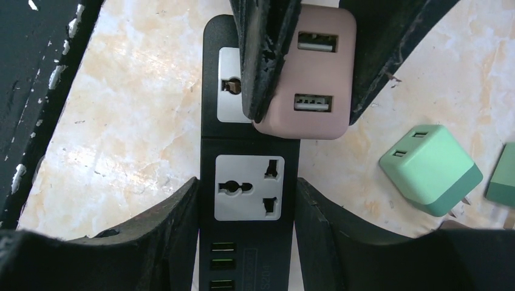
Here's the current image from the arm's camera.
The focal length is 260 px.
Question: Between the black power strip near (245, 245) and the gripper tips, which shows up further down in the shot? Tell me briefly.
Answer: The black power strip near (245, 245) is further down in the shot.

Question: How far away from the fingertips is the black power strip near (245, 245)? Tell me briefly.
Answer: The distance separating the black power strip near (245, 245) from the fingertips is 0.033 meters.

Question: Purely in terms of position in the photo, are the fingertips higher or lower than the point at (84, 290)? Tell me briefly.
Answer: The fingertips are higher in the photo.

